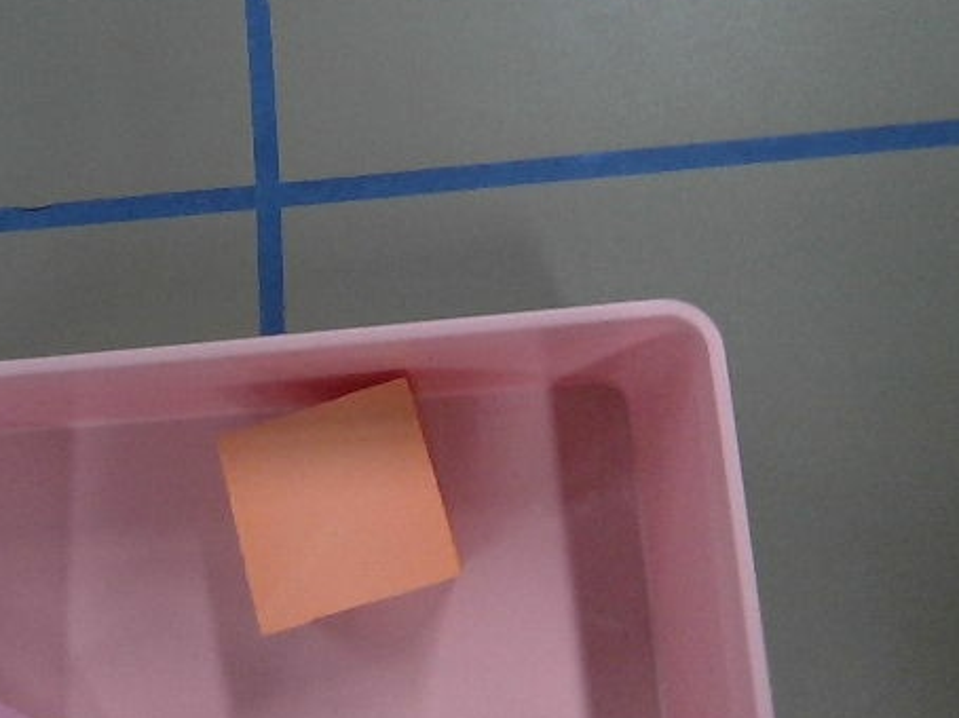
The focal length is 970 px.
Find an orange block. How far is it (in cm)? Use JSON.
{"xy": [336, 503], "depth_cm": 29.7}
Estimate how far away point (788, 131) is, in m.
0.369
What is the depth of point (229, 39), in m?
0.401
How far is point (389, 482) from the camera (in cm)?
29.7
